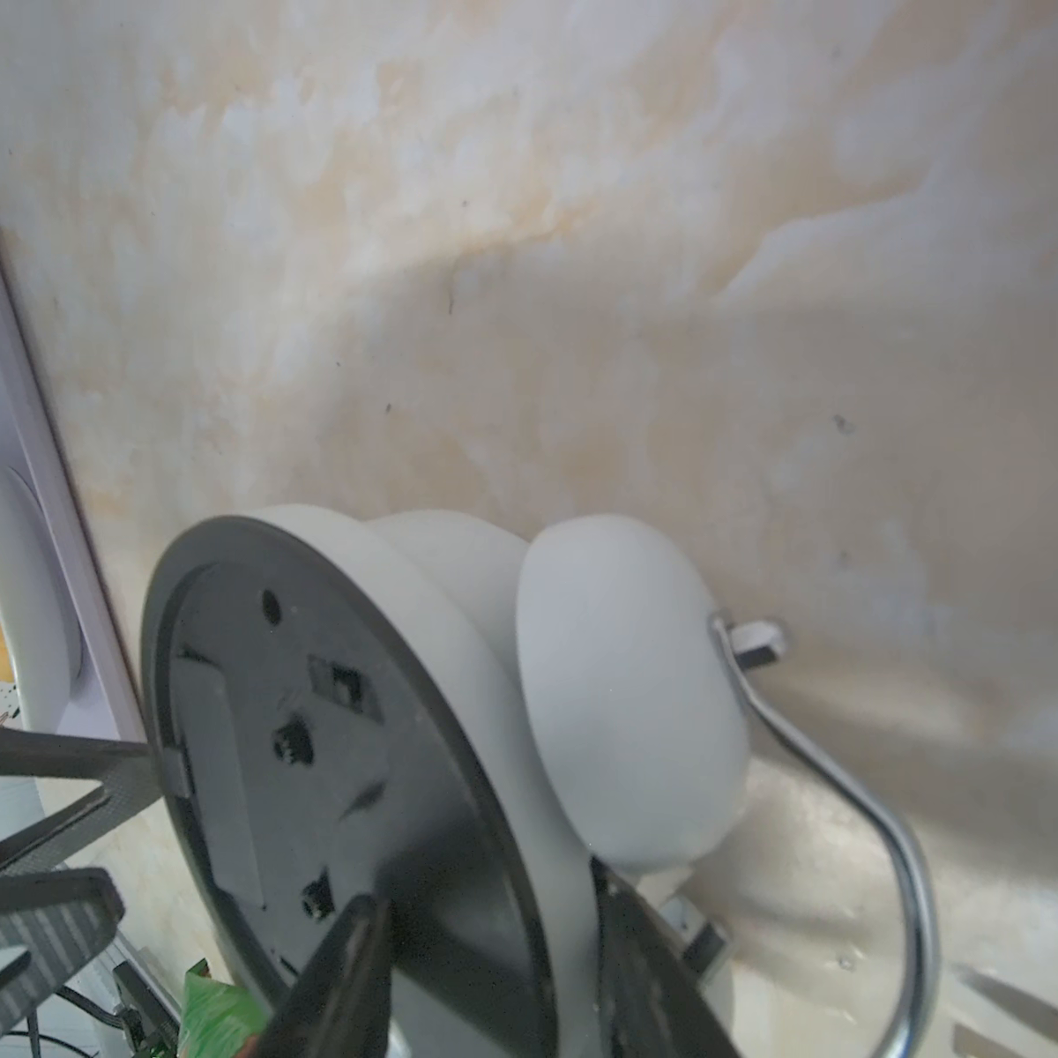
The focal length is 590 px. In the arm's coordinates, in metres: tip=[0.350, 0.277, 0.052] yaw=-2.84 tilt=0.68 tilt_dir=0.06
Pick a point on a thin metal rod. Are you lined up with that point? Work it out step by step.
Thin metal rod: pixel (928, 957)
Where the gripper would land if it went straight down: (526, 898)
Offset right in the image ≈ 0.051 m
Offset up in the image ≈ -0.010 m
Image right, in the arm's axes = (cos(yaw), sin(yaw)) = (cos(-2.84), sin(-2.84)) = (-0.955, -0.297)
Image up, in the arm's axes = (-sin(yaw), cos(yaw)) = (0.297, -0.955)
Move = offset right × image right + offset up × image up = 0.051 × (-0.955, -0.297) + (-0.010) × (0.297, -0.955) = (-0.052, -0.006) m
Target = tip + move = (0.350, 0.277) + (-0.052, -0.006) = (0.298, 0.271) m
Distance to move = √((-0.052)² + (-0.006)²) = 0.052 m
Lined up (within 0.02 m)? 0.052 ≥ 0.02, so no
